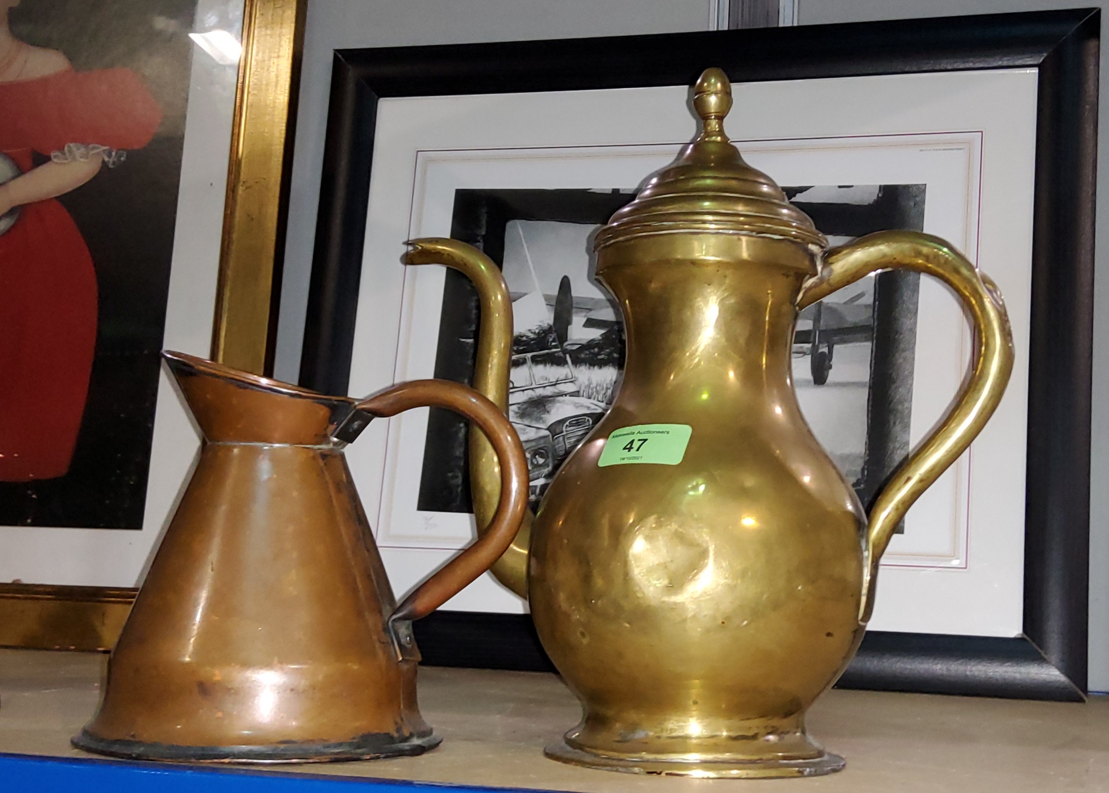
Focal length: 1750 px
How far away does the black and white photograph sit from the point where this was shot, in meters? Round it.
1.2 m
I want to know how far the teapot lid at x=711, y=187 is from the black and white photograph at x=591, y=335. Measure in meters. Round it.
0.3 m
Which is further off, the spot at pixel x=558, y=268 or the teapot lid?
The spot at pixel x=558, y=268
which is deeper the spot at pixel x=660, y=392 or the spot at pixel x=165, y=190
The spot at pixel x=165, y=190
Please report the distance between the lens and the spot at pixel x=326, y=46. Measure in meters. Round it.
1.3 m
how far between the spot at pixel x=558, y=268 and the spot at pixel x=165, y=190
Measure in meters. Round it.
0.3 m
